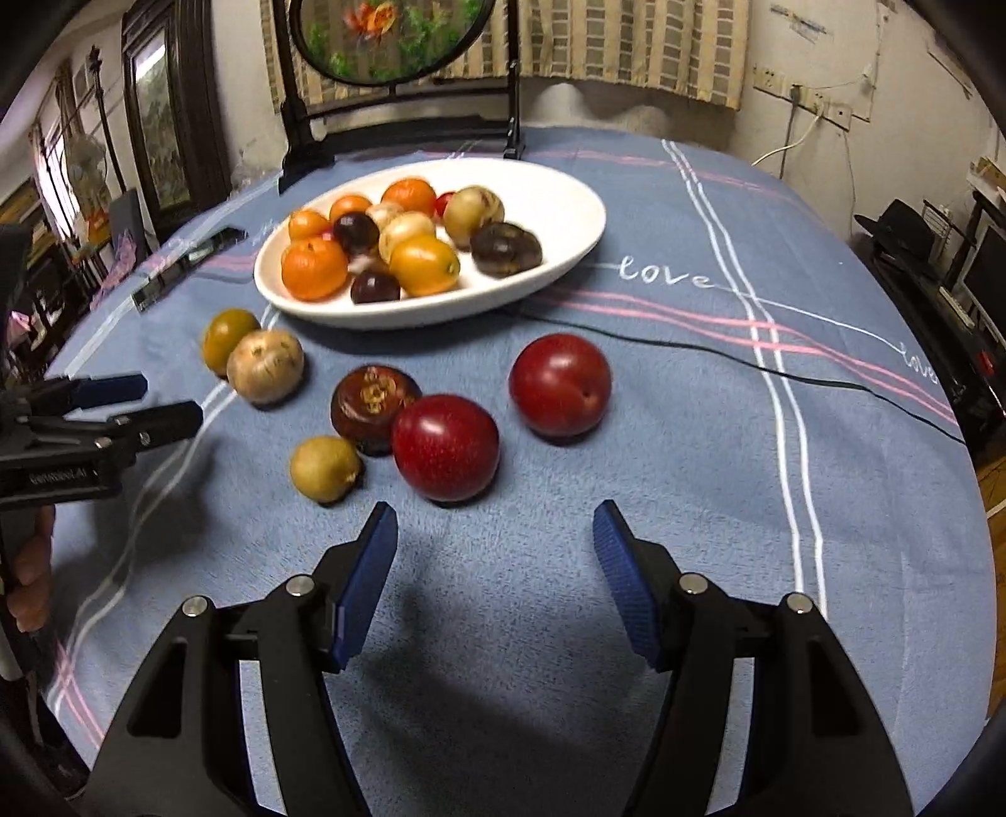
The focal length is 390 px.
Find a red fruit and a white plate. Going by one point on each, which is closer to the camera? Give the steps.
Red fruit: at (445, 440), depth ≈ 12.6 cm
White plate: at (553, 205), depth ≈ 27.2 cm
Comparison: 12.6 < 27.2
Closer: red fruit
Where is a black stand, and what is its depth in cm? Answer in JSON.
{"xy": [309, 154], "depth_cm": 45.5}
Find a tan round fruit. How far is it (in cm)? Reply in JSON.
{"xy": [326, 466], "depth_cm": 13.3}
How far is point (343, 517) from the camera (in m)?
0.140
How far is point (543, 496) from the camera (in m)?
0.143
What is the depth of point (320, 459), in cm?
13.4
